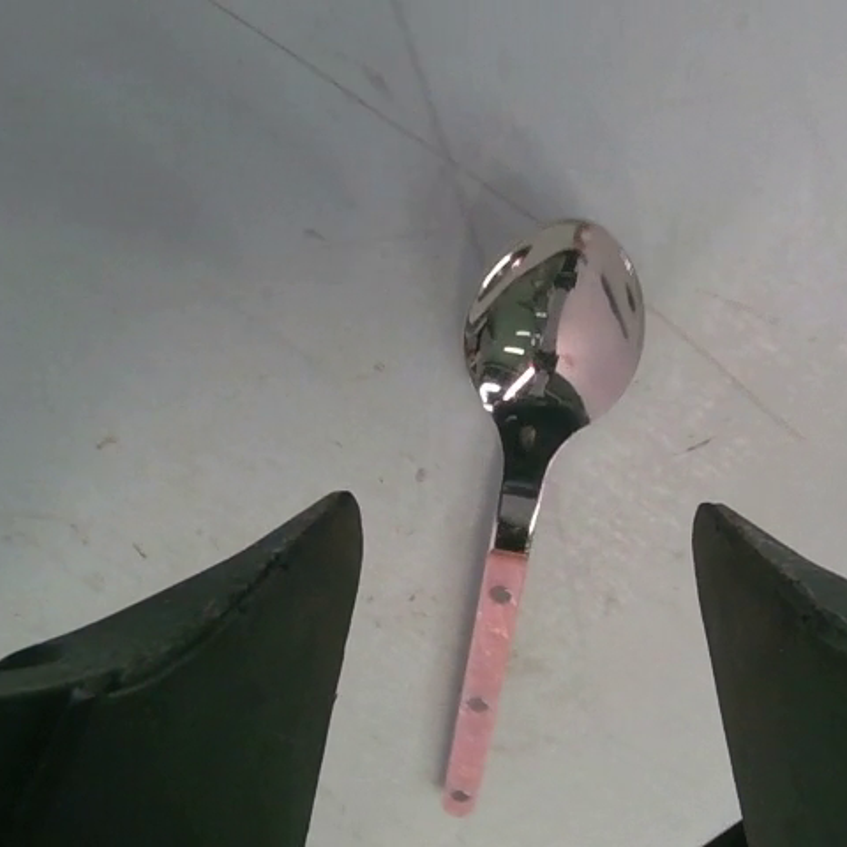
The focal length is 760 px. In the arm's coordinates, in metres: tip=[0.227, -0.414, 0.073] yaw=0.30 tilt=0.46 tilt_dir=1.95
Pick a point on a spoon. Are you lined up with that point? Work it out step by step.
Spoon: at (554, 327)
Spot straight below the gripper: (530, 428)
Error right in the picture ≈ 0.007 m
Error up in the picture ≈ 0.028 m
Picture right, in the arm's axes = (cos(yaw), sin(yaw)) = (cos(0.30), sin(0.30)) = (0.955, 0.296)
Picture up, in the arm's axes = (-sin(yaw), cos(yaw)) = (-0.296, 0.955)
Move = error right × picture right + error up × picture up = 0.007 × (0.955, 0.296) + 0.028 × (-0.296, 0.955) = (-0.002, 0.029) m
Target = tip + move = (0.227, -0.414) + (-0.002, 0.029) = (0.225, -0.385) m
Distance to move = √((-0.002)² + 0.029²) = 0.029 m
Lined up (within 0.02 m)? 0.029 ≥ 0.02, so no
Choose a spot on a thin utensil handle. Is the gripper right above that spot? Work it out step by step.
Thin utensil handle: at (502, 583)
Spot straight below the gripper: (530, 428)
Error right in the picture ≈ -0.008 m
Error up in the picture ≈ -0.051 m
Picture right, in the arm's axes = (cos(yaw), sin(yaw)) = (cos(0.30), sin(0.30)) = (0.955, 0.296)
Picture up, in the arm's axes = (-sin(yaw), cos(yaw)) = (-0.296, 0.955)
Move = error right × picture right + error up × picture up = -0.008 × (0.955, 0.296) + (-0.051) × (-0.296, 0.955) = (0.007, -0.051) m
Target = tip + move = (0.227, -0.414) + (0.007, -0.051) = (0.234, -0.465) m
Distance to move = √(0.007² + (-0.051)²) = 0.051 m
Lined up (within 0.02 m)? 0.051 ≥ 0.02, so no
